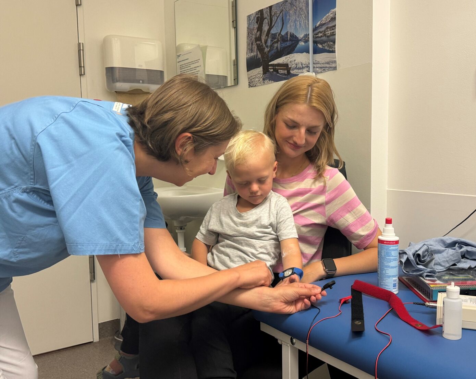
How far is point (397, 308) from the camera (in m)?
0.997
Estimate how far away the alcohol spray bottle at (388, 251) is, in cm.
105.9
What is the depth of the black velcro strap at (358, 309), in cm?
92.7
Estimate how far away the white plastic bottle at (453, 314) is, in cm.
82.7
